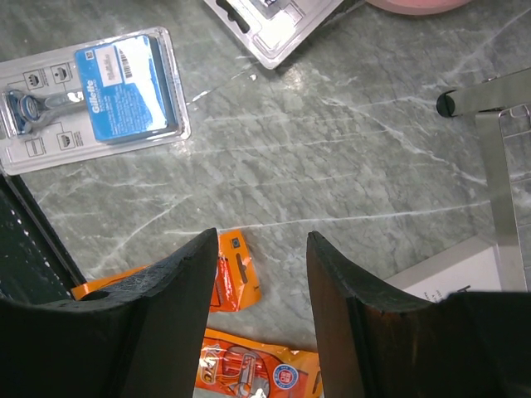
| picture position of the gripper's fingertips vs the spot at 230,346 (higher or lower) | higher |
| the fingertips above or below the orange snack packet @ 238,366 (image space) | above |
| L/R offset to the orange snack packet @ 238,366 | 1.1 inches to the left |
